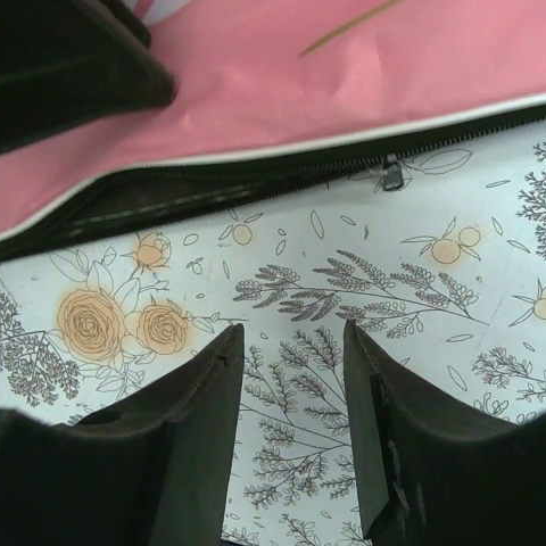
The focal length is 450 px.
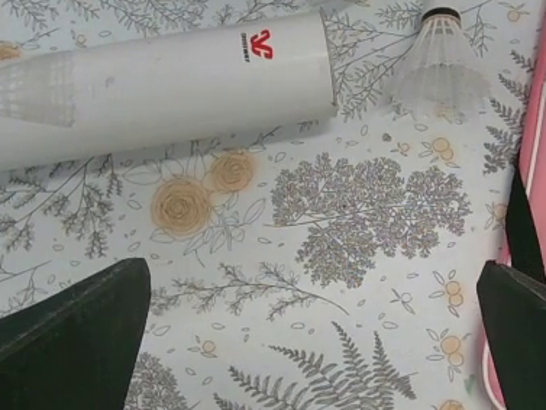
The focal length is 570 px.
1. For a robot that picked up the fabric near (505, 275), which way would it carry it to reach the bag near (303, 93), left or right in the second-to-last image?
left
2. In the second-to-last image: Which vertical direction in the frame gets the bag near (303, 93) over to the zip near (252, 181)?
down
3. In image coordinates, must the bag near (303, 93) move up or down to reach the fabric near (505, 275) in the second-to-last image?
down
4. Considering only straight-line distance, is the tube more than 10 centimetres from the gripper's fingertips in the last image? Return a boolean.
true
